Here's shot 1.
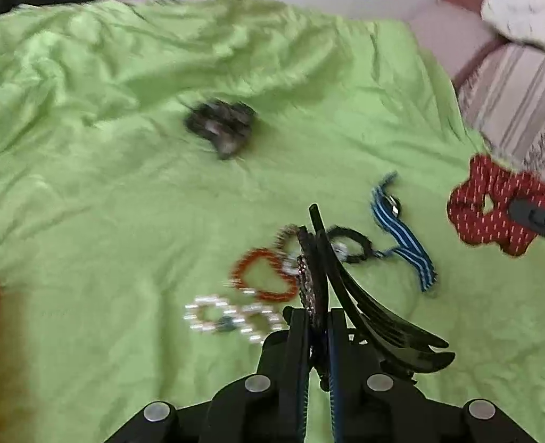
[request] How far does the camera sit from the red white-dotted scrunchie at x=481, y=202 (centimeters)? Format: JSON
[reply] {"value_cm": 23.3}
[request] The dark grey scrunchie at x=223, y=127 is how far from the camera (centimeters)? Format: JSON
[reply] {"value_cm": 41.5}
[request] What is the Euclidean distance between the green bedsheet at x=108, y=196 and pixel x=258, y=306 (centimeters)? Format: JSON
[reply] {"value_cm": 20.6}
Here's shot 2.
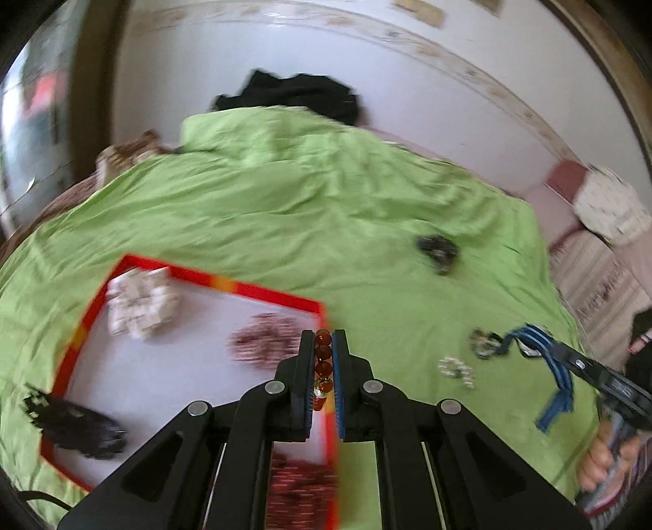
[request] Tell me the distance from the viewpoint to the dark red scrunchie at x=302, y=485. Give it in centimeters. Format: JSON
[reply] {"value_cm": 14.2}
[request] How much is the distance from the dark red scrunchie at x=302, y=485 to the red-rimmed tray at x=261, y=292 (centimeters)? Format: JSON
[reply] {"value_cm": 21.4}
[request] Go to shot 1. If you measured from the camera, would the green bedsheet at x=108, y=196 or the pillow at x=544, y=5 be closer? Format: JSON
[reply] {"value": "green bedsheet"}
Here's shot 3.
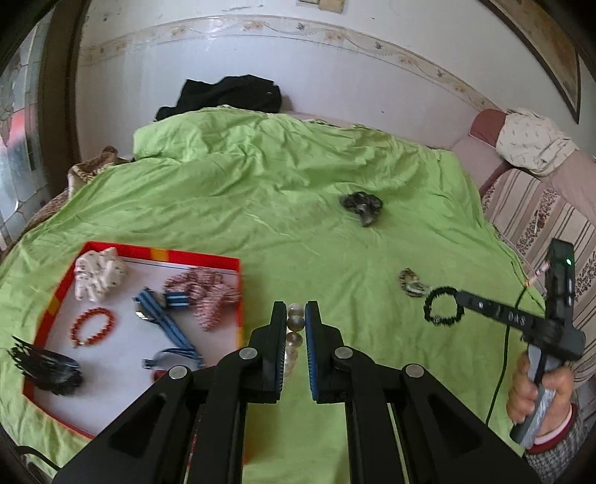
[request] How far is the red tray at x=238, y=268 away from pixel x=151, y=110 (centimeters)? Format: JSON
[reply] {"value_cm": 87.3}
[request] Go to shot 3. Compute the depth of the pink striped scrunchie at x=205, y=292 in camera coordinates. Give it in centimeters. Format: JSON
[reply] {"value_cm": 25.6}
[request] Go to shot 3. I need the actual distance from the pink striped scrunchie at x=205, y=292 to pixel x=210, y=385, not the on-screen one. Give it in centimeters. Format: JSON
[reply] {"value_cm": 20.6}
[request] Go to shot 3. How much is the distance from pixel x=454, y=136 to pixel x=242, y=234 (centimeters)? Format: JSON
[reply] {"value_cm": 106.8}
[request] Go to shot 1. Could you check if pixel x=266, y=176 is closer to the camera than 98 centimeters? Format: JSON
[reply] {"value": true}
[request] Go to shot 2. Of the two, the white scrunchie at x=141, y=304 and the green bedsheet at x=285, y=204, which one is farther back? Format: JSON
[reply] {"value": "green bedsheet"}
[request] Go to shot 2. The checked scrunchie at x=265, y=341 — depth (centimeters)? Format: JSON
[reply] {"value_cm": 23.4}
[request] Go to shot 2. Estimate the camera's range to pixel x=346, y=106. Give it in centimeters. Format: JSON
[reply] {"value_cm": 59.7}
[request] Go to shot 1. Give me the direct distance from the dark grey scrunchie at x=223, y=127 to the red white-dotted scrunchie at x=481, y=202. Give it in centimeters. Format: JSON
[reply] {"value_cm": 31.9}
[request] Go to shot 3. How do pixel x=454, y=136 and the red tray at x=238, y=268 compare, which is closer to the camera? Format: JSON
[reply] {"value": "red tray at x=238, y=268"}
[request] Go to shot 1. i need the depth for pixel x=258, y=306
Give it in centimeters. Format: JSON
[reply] {"value_cm": 26.3}
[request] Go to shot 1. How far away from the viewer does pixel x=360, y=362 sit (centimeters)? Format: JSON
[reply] {"value_cm": 8.7}
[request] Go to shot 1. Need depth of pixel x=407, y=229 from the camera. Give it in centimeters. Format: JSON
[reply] {"value_cm": 36.1}
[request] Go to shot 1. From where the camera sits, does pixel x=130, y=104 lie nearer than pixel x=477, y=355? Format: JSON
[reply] {"value": false}
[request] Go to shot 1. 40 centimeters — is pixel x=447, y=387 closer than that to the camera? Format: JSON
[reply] {"value": true}
